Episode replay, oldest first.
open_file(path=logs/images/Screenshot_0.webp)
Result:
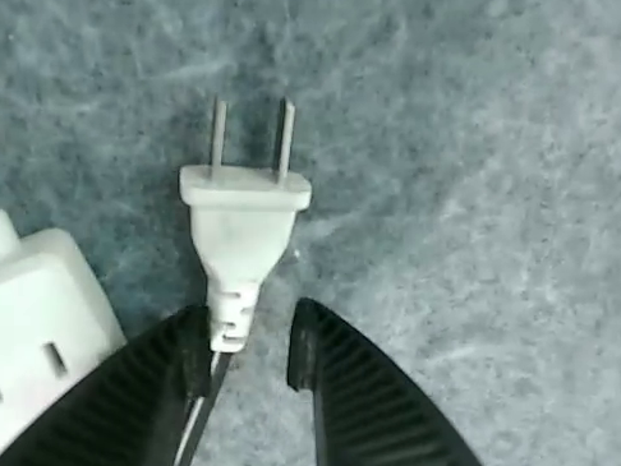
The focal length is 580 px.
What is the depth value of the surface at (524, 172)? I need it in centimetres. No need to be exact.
Approximately 16cm
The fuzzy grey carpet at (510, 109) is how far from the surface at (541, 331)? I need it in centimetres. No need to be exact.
Approximately 7cm
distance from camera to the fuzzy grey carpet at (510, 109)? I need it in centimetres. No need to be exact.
Approximately 15cm
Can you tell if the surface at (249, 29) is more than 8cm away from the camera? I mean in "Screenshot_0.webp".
Yes
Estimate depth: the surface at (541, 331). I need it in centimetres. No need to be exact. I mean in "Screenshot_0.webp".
Approximately 18cm
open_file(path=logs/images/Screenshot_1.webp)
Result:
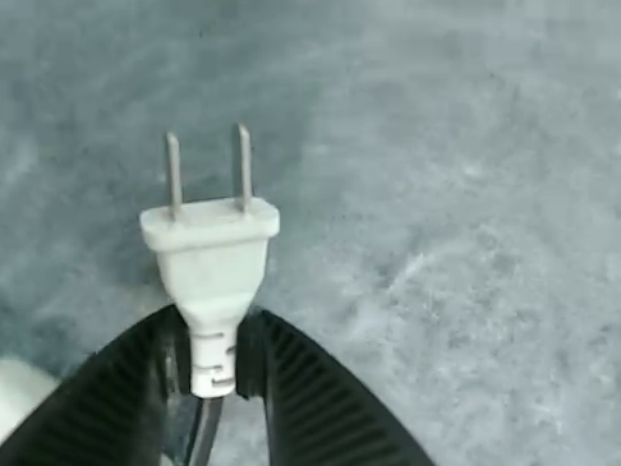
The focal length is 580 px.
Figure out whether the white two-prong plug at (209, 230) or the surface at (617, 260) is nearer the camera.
The white two-prong plug at (209, 230)
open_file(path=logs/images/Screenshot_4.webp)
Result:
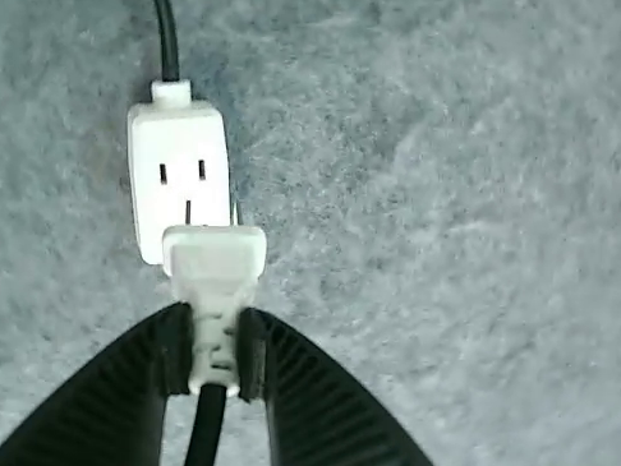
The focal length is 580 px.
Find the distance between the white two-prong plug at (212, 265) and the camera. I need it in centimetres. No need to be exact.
Approximately 13cm
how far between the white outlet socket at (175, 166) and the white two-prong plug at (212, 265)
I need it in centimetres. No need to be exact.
Approximately 8cm
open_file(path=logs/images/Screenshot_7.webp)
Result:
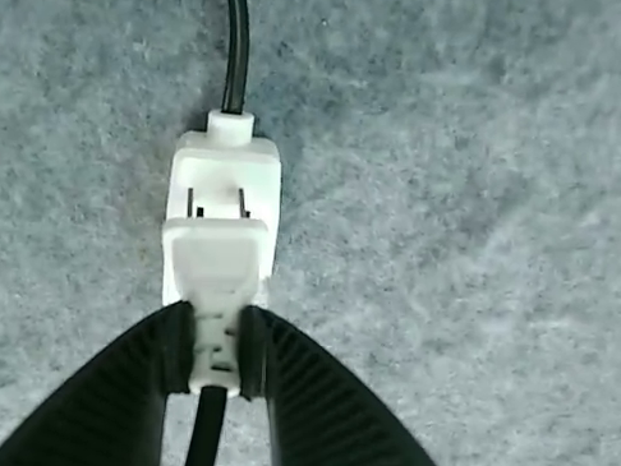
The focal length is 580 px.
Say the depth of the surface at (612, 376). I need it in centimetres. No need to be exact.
Approximately 24cm
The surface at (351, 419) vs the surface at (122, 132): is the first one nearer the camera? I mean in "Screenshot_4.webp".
Yes
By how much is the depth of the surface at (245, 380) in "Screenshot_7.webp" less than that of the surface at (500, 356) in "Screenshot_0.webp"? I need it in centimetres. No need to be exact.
6cm
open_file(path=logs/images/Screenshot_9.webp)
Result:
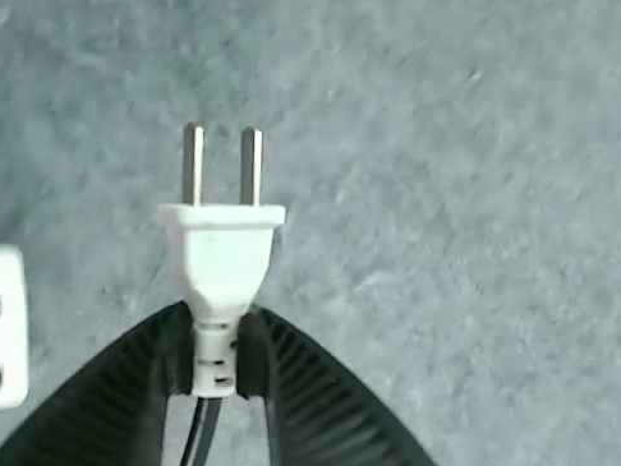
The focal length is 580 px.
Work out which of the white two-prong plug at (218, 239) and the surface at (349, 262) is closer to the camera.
The white two-prong plug at (218, 239)
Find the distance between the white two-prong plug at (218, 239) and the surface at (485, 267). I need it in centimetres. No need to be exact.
Approximately 20cm
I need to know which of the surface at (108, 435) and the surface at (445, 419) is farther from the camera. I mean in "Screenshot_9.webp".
The surface at (445, 419)
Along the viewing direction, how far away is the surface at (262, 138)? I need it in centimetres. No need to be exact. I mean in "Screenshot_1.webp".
Approximately 15cm
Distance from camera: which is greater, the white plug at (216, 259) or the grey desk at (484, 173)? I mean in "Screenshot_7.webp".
The grey desk
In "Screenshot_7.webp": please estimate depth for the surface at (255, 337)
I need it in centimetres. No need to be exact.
Approximately 12cm
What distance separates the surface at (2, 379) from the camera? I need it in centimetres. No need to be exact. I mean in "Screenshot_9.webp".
Approximately 19cm
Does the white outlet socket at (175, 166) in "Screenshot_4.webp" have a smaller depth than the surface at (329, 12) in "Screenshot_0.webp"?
No
